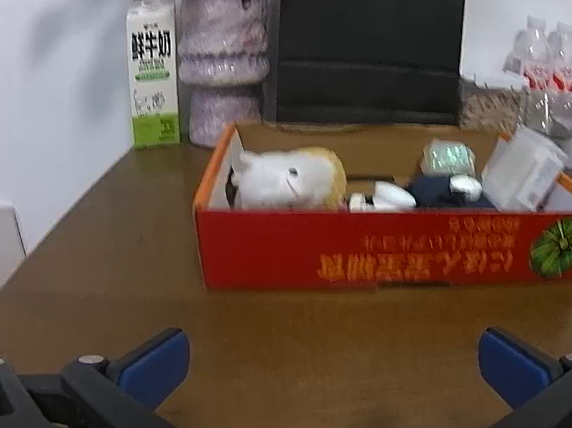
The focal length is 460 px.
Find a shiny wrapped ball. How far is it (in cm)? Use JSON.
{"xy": [446, 159], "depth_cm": 49.0}
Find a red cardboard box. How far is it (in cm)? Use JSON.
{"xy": [394, 247], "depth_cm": 33.0}
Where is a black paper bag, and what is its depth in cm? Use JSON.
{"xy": [370, 31], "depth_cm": 58.1}
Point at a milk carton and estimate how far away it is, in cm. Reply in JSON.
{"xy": [151, 80], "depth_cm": 60.6}
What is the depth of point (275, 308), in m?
0.33
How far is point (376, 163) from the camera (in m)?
0.54
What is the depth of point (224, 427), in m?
0.23
